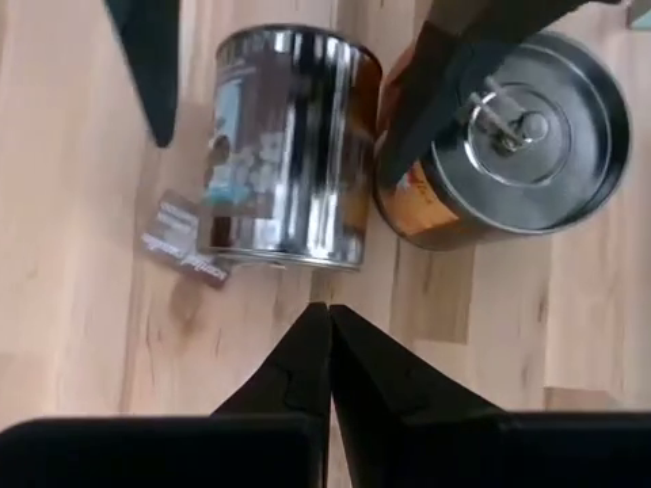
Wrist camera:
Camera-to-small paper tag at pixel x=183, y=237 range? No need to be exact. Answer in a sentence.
Measured from the camera, the small paper tag at pixel x=183, y=237 is 0.23 meters away.
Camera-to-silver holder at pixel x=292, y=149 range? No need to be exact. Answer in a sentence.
Measured from the camera, the silver holder at pixel x=292, y=149 is 0.16 meters away.
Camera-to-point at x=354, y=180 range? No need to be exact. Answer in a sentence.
Measured from the camera, the point at x=354, y=180 is 0.17 meters away.
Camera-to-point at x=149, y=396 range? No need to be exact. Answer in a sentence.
Measured from the camera, the point at x=149, y=396 is 0.22 meters away.
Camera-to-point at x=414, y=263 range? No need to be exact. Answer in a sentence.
Measured from the camera, the point at x=414, y=263 is 0.24 meters away.
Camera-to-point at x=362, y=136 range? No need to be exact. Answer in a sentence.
Measured from the camera, the point at x=362, y=136 is 0.17 meters away.
